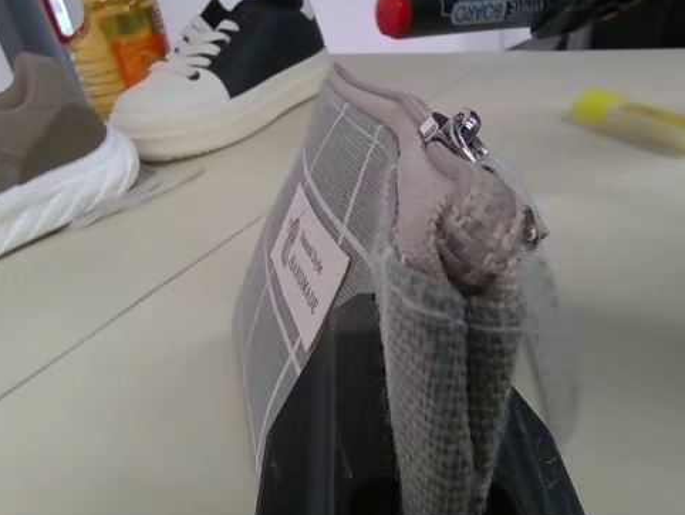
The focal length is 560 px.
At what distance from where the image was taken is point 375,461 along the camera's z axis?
0.06 m

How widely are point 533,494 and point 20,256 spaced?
14.88 inches

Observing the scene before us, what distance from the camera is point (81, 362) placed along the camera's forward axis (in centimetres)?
25.5

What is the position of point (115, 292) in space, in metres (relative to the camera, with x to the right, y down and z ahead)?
(-0.125, 0.019, 0.306)

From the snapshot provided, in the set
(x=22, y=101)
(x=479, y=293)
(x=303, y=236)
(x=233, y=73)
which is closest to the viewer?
(x=479, y=293)

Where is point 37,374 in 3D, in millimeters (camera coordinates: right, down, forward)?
(-139, 54, 251)

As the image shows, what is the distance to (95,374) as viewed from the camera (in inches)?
9.63

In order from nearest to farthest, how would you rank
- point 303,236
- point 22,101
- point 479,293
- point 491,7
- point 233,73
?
point 479,293, point 303,236, point 491,7, point 22,101, point 233,73

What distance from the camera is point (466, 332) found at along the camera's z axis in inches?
2.23

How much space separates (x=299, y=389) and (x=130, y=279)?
27.2 centimetres

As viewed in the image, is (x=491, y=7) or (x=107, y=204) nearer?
(x=491, y=7)

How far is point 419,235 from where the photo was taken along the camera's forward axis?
60 millimetres

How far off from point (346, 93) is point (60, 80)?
321mm

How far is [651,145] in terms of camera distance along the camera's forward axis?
366mm

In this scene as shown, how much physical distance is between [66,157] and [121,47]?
0.18 m

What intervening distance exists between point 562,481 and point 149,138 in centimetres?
44.4

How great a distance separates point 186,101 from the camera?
0.46 metres

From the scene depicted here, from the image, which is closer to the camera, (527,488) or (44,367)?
(527,488)

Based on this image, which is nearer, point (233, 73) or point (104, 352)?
point (104, 352)

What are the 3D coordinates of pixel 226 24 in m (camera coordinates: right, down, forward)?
(-0.104, -0.208, 0.502)

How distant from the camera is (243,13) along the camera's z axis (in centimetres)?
51.3

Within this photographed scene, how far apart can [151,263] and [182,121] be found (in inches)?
6.83

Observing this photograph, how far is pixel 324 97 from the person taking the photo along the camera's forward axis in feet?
0.51
